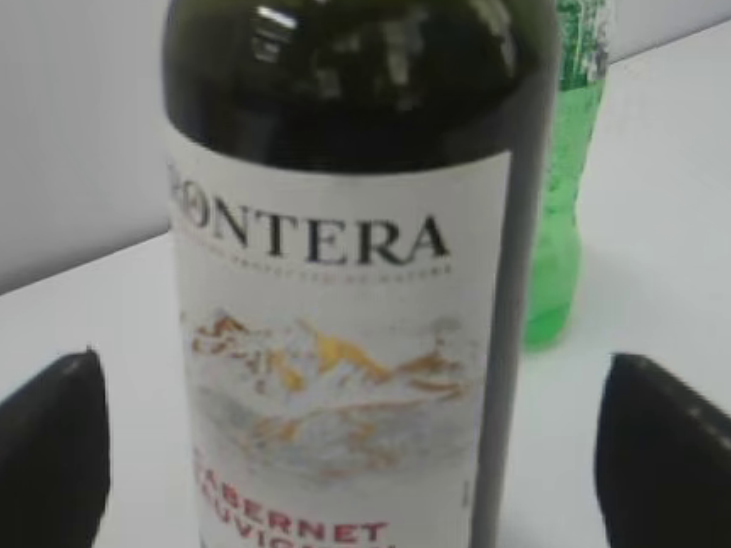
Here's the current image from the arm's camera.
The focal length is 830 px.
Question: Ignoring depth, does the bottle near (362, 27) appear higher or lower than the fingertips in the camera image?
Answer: higher

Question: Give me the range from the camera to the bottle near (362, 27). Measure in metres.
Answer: 0.100 m

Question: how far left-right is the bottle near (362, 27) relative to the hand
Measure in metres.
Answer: 0.001 m right

